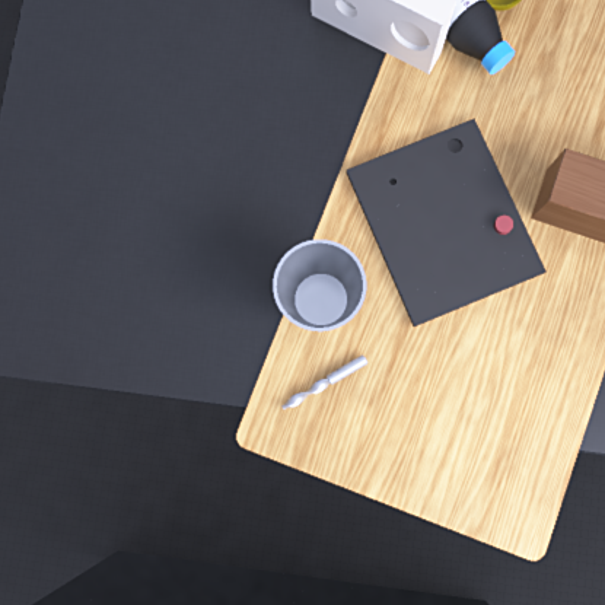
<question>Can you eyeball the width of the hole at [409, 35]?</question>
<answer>about 4 cm</answer>
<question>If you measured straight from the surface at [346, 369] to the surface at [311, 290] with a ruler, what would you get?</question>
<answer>about 8 cm</answer>
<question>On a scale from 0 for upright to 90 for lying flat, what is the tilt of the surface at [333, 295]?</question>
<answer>about 90 degrees</answer>
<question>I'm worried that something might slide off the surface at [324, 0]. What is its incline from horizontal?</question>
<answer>about 90 degrees</answer>
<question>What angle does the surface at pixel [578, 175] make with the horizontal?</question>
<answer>about 0 degrees</answer>
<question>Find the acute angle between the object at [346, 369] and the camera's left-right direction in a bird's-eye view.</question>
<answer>about 30 degrees</answer>
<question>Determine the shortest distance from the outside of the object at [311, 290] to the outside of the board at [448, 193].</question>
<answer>about 4 cm</answer>
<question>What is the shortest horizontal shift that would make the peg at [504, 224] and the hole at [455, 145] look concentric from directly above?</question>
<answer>about 9 cm</answer>
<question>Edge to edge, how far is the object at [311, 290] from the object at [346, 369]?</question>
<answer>about 4 cm</answer>
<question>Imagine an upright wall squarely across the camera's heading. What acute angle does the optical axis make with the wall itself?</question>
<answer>about 10 degrees</answer>
